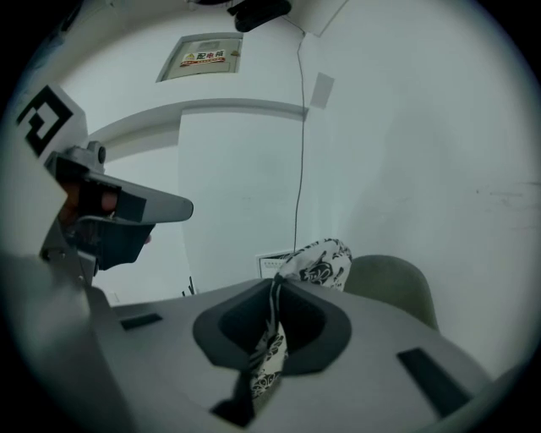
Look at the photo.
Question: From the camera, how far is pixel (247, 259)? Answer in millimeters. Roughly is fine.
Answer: The distance from the camera to pixel (247, 259) is 630 millimetres.

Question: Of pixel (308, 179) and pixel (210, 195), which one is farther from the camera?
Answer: Of pixel (210, 195) and pixel (308, 179), the more distant from the viewpoint is pixel (308, 179).

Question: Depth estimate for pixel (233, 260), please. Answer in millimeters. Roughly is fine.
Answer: Measured from the camera, pixel (233, 260) is 609 millimetres away.

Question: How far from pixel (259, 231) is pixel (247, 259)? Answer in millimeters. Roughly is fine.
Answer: The distance of pixel (247, 259) from pixel (259, 231) is about 158 millimetres.

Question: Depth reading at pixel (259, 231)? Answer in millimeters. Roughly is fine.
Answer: Looking through the camera, pixel (259, 231) is about 632 millimetres away.

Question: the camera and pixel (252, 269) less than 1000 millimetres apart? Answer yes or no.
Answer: Yes.

